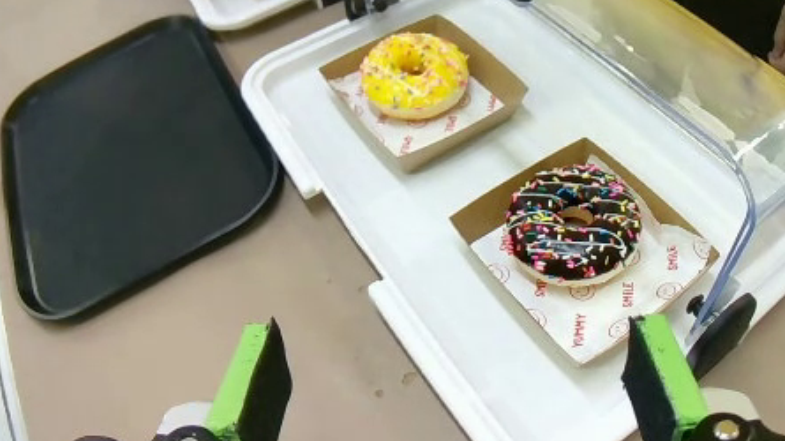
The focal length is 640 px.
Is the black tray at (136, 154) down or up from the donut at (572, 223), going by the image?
up

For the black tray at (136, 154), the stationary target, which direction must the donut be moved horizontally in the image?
left

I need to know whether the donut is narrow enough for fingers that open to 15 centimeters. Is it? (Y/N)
Y.

